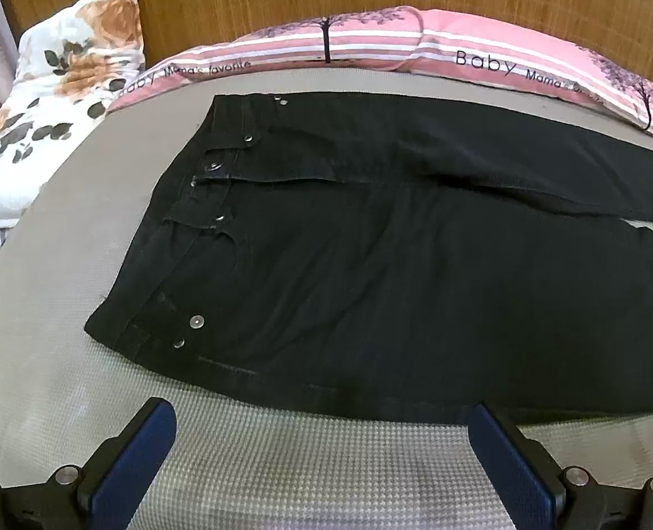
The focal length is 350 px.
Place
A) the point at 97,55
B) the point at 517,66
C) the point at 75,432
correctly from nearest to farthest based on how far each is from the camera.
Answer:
the point at 75,432 → the point at 517,66 → the point at 97,55

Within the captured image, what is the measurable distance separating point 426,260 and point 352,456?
14.1 cm

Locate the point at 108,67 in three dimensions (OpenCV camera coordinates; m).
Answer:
(-0.453, -0.433, 0.542)

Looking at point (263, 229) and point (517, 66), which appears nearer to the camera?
point (263, 229)

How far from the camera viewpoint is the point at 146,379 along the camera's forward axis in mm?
201

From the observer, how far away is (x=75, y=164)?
1.351 feet

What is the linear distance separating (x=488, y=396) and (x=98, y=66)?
847 millimetres

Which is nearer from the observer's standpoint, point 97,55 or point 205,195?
point 205,195

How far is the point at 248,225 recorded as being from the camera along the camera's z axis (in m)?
0.265

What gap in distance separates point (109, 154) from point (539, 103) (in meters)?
0.643

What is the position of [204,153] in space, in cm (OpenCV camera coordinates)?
(-12.4, -11.7, 32.9)

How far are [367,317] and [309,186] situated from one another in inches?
5.16

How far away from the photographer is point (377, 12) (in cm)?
44.4

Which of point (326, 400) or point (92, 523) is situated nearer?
point (92, 523)

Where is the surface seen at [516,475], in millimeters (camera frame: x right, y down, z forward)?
(51, 54, 69)

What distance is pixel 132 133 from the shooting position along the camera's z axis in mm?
435

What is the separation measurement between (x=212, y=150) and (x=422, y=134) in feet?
0.701

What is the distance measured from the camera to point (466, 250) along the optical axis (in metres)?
0.245

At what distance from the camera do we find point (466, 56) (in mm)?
416

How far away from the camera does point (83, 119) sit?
49.5 centimetres

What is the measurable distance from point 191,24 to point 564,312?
0.801 meters

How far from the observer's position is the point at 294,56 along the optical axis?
0.467 metres

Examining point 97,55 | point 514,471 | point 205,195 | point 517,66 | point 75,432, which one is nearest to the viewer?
point 514,471
